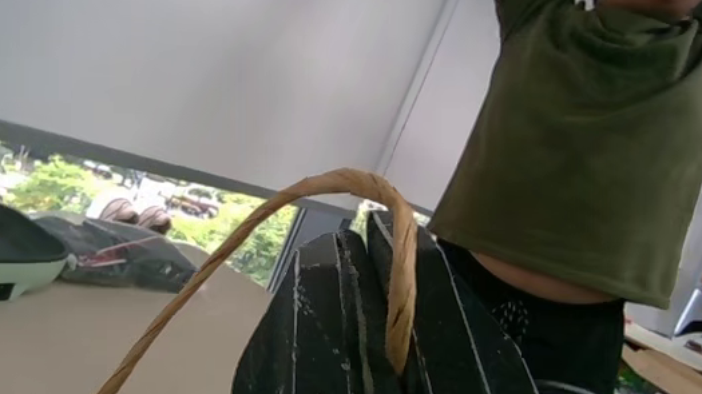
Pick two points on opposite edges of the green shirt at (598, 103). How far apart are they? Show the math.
True size ≈ 44.9 cm
Endpoints: (549, 273), (626, 11)
Apparent size = sqrt((626 - 549)^2 + (273 - 11)^2) = 273 px
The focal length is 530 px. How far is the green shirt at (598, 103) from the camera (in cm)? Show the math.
Distance from the camera = focal length * true size / apparent size = 530 * 44.9 / 273 = 87.2 cm
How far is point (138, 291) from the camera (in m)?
0.64
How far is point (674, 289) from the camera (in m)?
0.88
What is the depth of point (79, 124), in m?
0.83
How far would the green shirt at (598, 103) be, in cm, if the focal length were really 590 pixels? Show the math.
Distance from the camera = focal length * true size / apparent size = 590 * 44.9 / 273 = 97.0 cm
